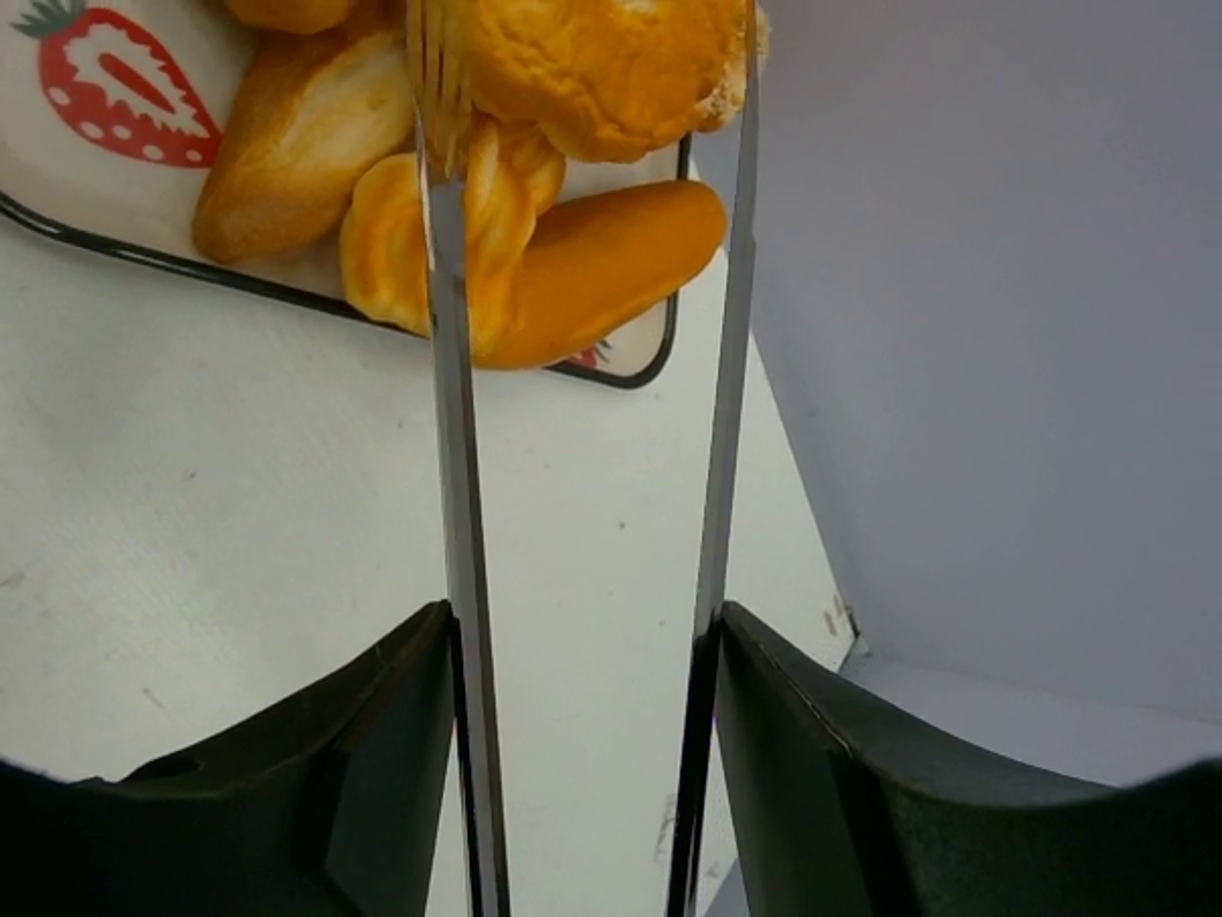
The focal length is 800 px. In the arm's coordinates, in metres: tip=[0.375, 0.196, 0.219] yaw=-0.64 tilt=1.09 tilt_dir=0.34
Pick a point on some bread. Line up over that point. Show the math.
Bread: at (324, 100)
Spot straight below the gripper: (179, 529)
Offset right in the image ≈ 0.033 m
Offset up in the image ≈ 0.149 m
Image right, in the arm's axes = (cos(yaw), sin(yaw)) = (cos(-0.64), sin(-0.64)) = (0.802, -0.597)
Image up, in the arm's axes = (-sin(yaw), cos(yaw)) = (0.597, 0.802)
Move = offset right * image right + offset up * image up = 0.033 * (0.802, -0.597) + 0.149 * (0.597, 0.802) = (0.115, 0.100) m
New position = tip + move = (0.375, 0.196) + (0.115, 0.100) = (0.490, 0.296) m
Length of the move = sqrt(0.115^2 + 0.100^2) = 0.152 m
Lined up already (within 0.02 m)? 0.152 >= 0.02, so no
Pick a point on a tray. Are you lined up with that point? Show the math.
Tray: at (100, 181)
Spot straight below the gripper: (179, 529)
Offset right in the image ≈ -0.025 m
Offset up in the image ≈ 0.119 m
Image right, in the arm's axes = (cos(yaw), sin(yaw)) = (cos(-0.64), sin(-0.64)) = (0.802, -0.597)
Image up, in the arm's axes = (-sin(yaw), cos(yaw)) = (0.597, 0.802)
Move = offset right * image right + offset up * image up = -0.025 * (0.802, -0.597) + 0.119 * (0.597, 0.802) = (0.051, 0.110) m
New position = tip + move = (0.375, 0.196) + (0.051, 0.110) = (0.426, 0.306) m
Length of the move = sqrt(0.051^2 + 0.110^2) = 0.121 m
Lined up (within 0.02 m)? 0.121 >= 0.02, so no
